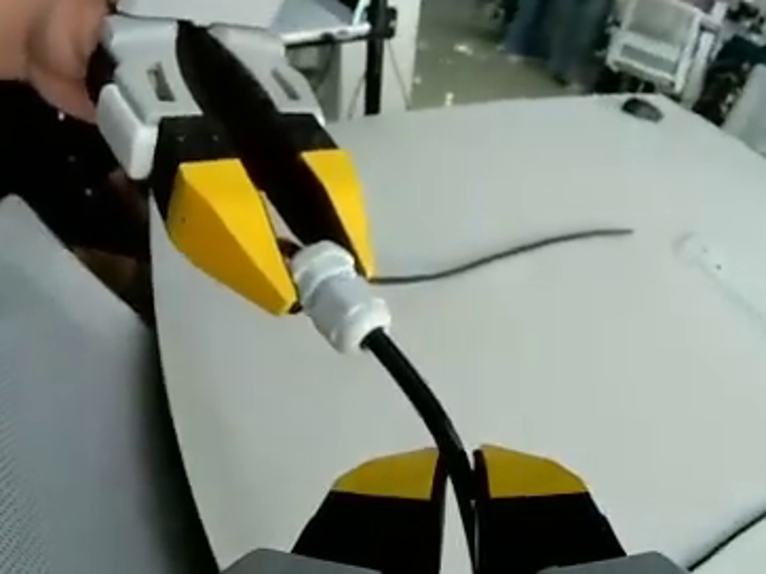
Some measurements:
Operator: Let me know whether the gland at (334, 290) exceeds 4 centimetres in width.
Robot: No
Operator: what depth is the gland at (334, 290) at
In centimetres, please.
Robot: 11.2
